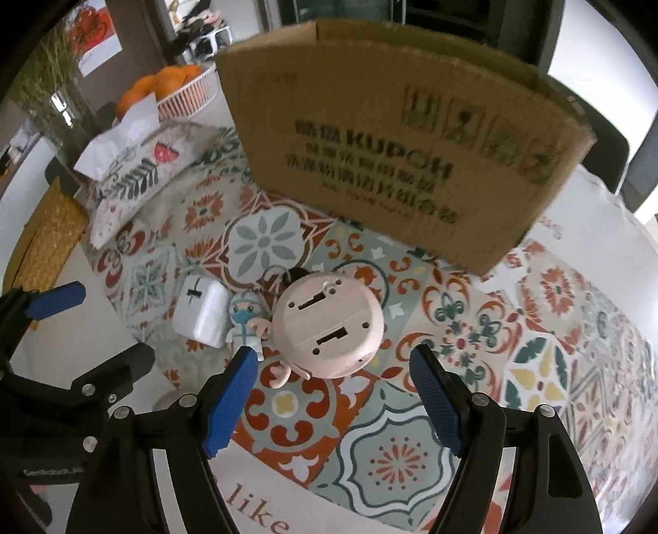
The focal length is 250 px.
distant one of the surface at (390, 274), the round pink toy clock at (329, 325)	The surface at (390, 274)
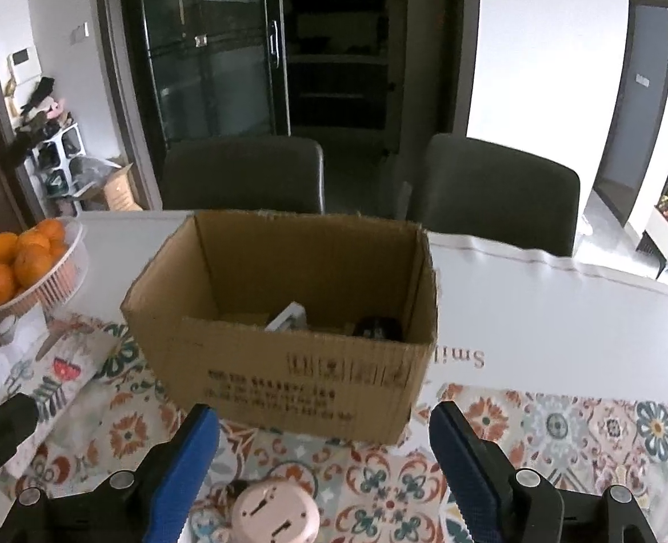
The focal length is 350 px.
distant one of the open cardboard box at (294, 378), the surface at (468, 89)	The surface at (468, 89)
